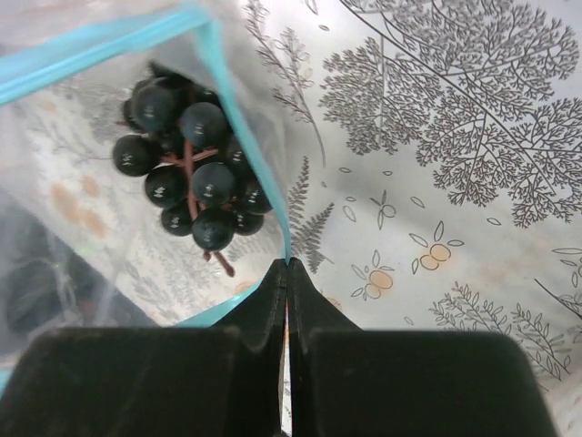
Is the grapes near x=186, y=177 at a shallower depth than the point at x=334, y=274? Yes.
